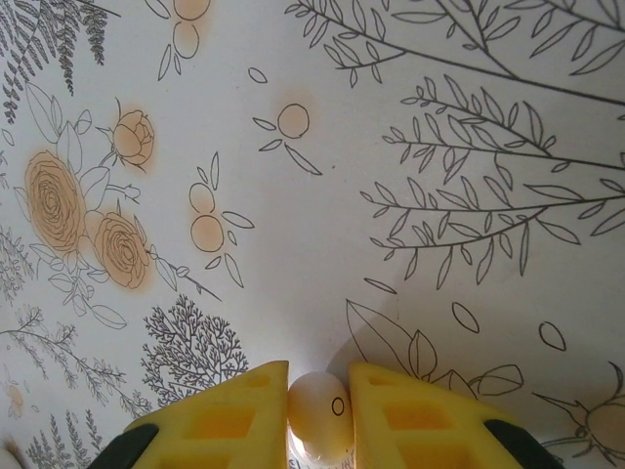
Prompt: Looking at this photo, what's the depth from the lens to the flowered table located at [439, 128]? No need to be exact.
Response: About 7 cm

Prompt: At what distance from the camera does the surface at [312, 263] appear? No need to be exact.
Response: About 9 cm

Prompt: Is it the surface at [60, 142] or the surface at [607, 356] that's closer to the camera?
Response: The surface at [607, 356]

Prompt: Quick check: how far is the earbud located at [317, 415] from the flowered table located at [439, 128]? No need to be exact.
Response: About 7 cm

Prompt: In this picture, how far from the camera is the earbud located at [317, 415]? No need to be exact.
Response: About 9 cm

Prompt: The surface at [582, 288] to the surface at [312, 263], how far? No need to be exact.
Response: About 6 cm

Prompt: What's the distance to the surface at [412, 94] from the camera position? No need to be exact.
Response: About 7 cm

